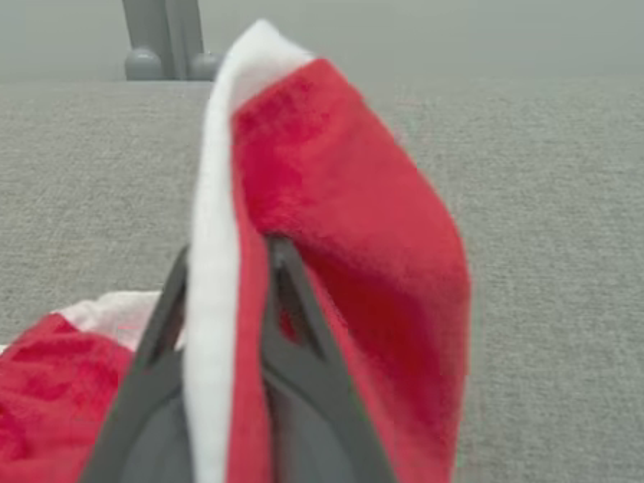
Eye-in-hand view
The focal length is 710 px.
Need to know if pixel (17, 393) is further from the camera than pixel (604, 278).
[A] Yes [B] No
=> B
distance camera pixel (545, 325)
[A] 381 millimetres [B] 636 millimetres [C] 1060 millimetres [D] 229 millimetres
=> D
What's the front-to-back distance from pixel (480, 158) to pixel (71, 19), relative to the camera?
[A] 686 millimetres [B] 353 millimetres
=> B
